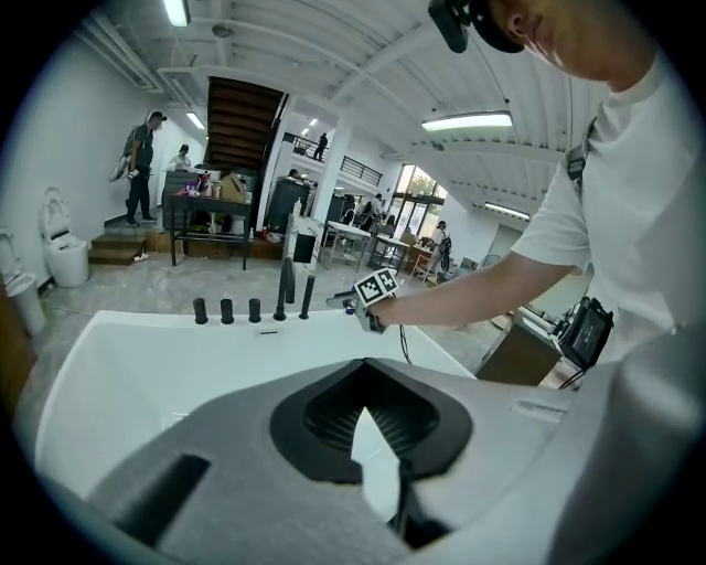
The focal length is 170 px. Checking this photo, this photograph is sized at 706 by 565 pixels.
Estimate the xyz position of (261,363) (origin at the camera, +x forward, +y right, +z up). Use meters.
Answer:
(0.477, -0.318, -0.278)

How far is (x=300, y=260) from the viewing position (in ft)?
7.84

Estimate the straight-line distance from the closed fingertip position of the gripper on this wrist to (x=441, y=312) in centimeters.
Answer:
28.7

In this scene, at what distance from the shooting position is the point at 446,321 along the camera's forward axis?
340 millimetres

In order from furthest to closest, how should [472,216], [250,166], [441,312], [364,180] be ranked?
[364,180], [472,216], [250,166], [441,312]

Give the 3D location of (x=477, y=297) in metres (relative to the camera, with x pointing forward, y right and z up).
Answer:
(0.295, 0.241, -0.035)

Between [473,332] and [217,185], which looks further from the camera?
[473,332]

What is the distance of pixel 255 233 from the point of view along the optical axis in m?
2.44

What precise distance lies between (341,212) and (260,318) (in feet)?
9.86

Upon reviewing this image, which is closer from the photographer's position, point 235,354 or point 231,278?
point 235,354

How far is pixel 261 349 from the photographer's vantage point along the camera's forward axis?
1.719ft

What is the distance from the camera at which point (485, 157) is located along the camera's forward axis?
2.16 meters

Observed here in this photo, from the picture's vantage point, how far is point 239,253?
2276 millimetres

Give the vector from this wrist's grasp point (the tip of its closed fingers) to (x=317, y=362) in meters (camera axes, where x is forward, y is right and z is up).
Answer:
(0.452, -0.155, -0.247)

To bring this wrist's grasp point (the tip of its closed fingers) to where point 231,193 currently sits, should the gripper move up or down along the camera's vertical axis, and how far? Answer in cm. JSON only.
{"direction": "up", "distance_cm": 123.9}

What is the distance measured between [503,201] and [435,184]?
78.88 inches

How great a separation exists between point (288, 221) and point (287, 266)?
2358 millimetres

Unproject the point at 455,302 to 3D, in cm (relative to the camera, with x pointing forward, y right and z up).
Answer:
(32.0, 20.4, -4.8)

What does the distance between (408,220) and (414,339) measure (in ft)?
15.87

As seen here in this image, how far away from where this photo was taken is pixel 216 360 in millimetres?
403

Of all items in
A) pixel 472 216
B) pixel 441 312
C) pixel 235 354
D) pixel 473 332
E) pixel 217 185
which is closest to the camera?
pixel 441 312

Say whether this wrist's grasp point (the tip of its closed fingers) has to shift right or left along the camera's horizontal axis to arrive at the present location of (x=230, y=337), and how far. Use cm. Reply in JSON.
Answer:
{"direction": "left", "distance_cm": 45.9}

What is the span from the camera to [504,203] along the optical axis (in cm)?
333.5

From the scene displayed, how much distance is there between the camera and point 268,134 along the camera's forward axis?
2.48 m

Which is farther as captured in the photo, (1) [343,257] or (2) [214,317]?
(1) [343,257]

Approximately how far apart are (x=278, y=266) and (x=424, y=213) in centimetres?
431.1

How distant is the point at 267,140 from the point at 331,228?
2425 mm
